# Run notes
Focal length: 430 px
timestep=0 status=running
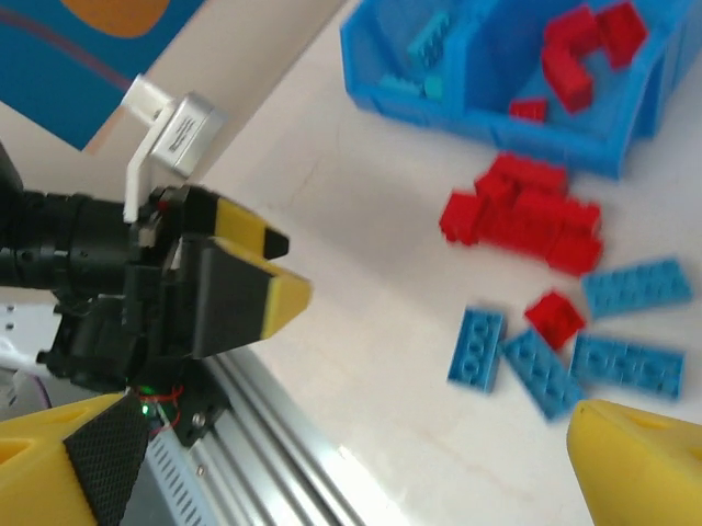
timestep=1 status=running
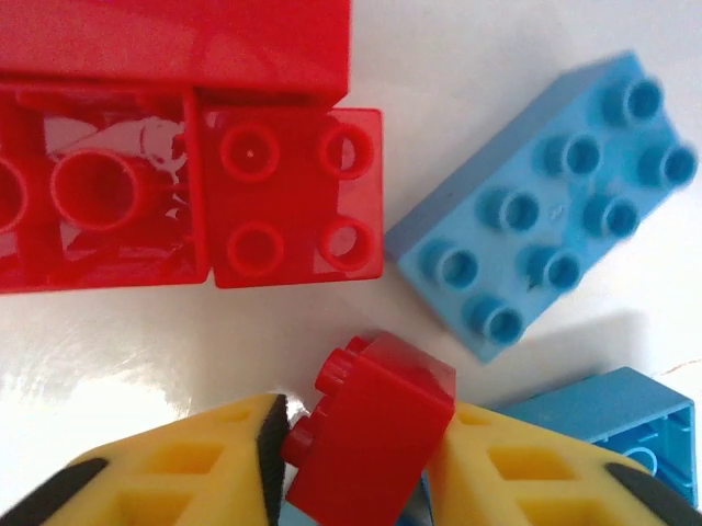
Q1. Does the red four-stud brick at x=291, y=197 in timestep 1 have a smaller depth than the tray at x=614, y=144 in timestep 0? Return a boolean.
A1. true

